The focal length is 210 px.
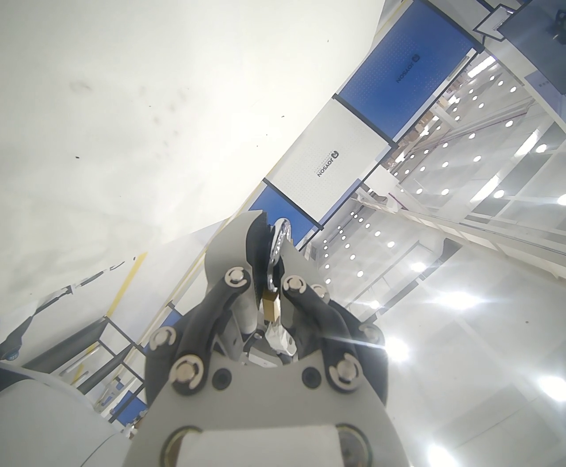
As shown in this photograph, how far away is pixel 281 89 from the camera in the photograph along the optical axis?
0.311 metres

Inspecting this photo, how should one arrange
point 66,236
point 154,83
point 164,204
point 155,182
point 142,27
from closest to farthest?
point 142,27 < point 154,83 < point 66,236 < point 155,182 < point 164,204

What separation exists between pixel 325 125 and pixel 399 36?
1.347 meters

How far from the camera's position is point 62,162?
132mm

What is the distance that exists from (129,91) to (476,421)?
5.690m

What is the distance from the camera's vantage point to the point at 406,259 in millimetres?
5715

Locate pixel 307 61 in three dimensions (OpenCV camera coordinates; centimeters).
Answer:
(4.9, -25.9, 30.7)

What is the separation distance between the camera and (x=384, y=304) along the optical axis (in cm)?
569.4

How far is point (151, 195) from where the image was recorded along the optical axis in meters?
0.246

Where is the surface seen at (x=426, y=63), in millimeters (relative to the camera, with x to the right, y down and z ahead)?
(1858, -2070, 2390)

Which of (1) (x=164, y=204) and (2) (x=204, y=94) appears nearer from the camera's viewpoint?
(2) (x=204, y=94)

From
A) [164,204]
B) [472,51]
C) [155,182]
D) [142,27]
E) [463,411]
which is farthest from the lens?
[463,411]

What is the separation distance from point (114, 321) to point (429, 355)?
5.668 meters

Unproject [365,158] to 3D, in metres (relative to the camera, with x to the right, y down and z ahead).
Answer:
(1.231, -1.017, 2.836)

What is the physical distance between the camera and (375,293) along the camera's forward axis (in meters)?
6.006

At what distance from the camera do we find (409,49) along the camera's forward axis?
240.4 cm

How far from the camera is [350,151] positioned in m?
2.864

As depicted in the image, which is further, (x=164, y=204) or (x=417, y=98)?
(x=417, y=98)

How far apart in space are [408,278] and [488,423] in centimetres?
317.1

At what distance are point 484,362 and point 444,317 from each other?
1042 millimetres

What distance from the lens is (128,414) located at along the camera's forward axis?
2.467 meters

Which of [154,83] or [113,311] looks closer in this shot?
[154,83]

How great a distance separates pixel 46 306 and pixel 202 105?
5.763 ft
